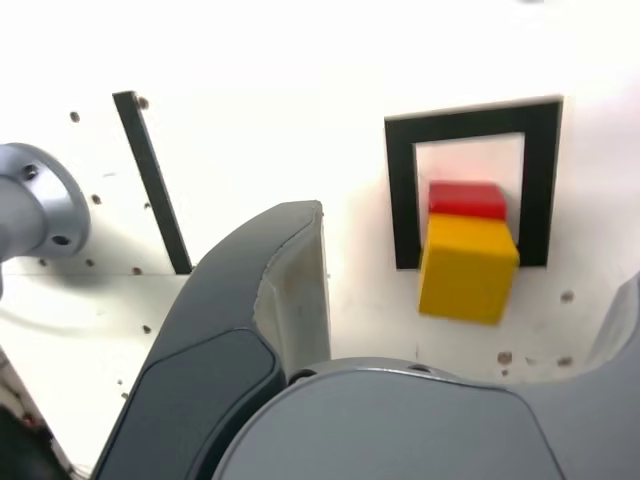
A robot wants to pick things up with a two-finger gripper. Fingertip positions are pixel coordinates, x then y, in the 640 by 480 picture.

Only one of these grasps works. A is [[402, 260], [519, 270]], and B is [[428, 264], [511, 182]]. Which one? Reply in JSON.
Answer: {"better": "A", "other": "finger_hits_object"}

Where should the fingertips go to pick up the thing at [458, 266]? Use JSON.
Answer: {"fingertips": [[405, 243], [522, 257]]}

